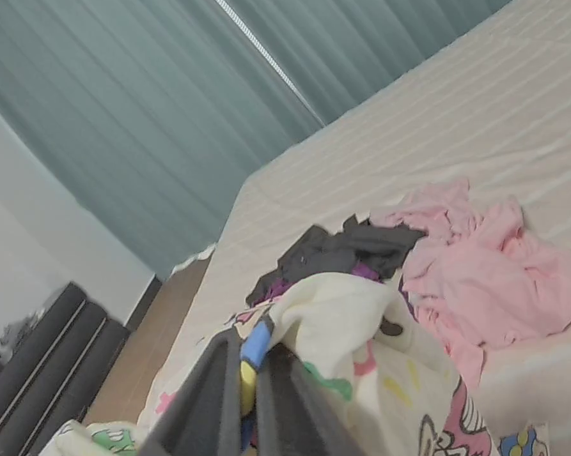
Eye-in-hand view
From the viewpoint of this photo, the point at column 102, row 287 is 2.0m away.
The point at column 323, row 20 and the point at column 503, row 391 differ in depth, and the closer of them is the point at column 503, row 391.
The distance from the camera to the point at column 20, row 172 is 1.7m.
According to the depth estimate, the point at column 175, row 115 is 1.6m from the camera.
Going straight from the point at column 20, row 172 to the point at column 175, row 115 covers 1.2m.
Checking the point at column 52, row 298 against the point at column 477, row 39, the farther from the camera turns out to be the point at column 52, row 298.
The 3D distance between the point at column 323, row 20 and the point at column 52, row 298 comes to 2.2m.
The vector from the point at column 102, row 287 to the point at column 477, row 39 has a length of 2.4m.
